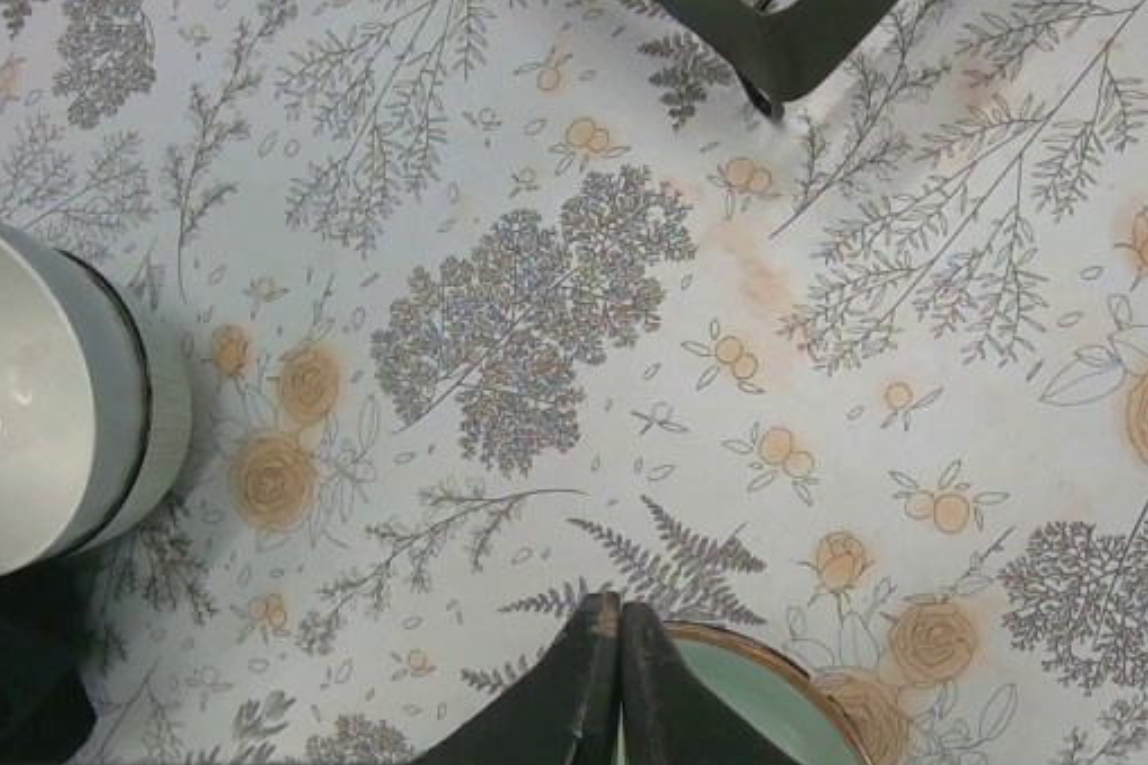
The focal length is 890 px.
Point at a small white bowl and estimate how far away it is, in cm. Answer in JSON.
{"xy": [55, 380], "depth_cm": 32.6}
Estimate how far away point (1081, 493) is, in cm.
27.8
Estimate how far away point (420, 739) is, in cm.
33.6
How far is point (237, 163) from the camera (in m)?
0.351
